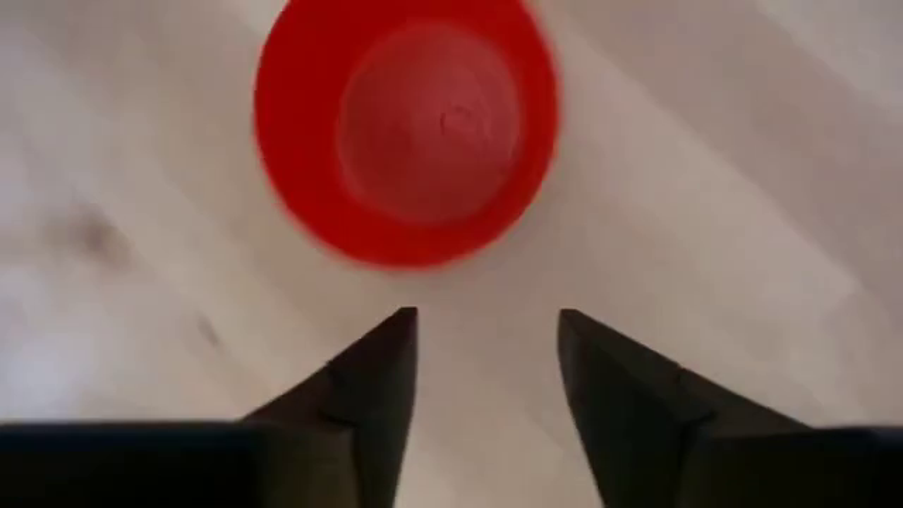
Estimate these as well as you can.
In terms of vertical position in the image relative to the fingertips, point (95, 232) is further up.
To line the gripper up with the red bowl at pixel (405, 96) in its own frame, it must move 5.0 cm up.
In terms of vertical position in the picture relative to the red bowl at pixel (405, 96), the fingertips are further down.
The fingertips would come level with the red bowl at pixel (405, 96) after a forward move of 12.7 cm.
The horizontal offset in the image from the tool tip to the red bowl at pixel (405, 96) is 3.2 cm to the left.
